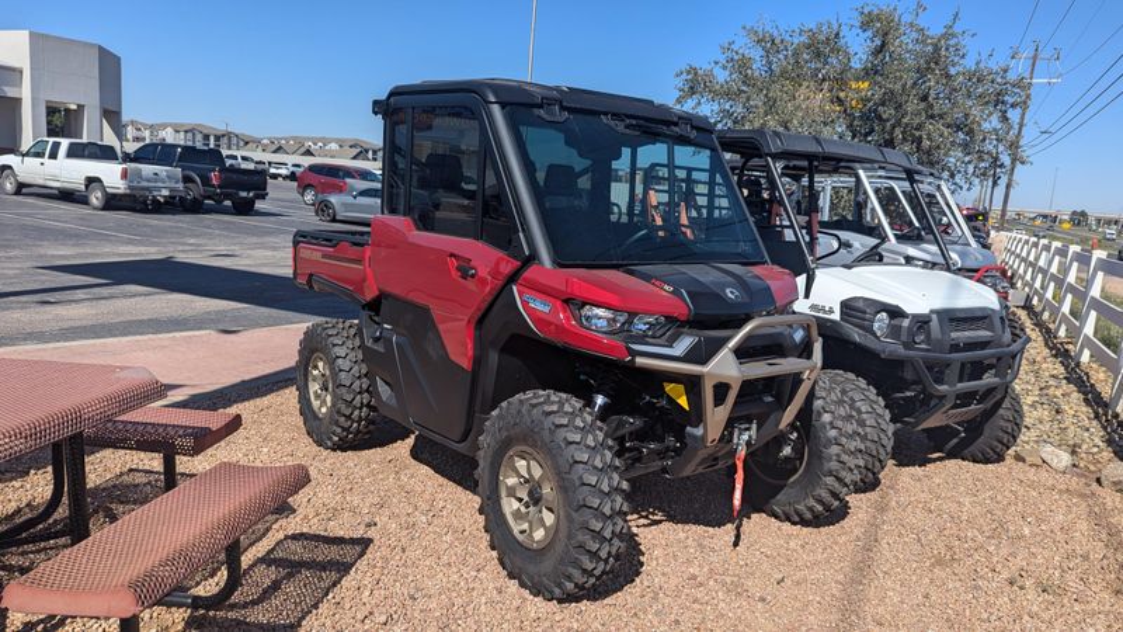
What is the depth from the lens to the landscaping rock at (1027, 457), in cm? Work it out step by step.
Edges: (1011, 457), (1042, 460)
Actual size parallel to the image plane ~ 24.1 cm
Size in pixels = sqrt((1042 - 1011)**2 + (460 - 457)**2) = 31 px
Focal length ~ 870 px
Depth = focal length * actual size / size in pixels = 870 * 24.1 / 31 = 676.4 cm
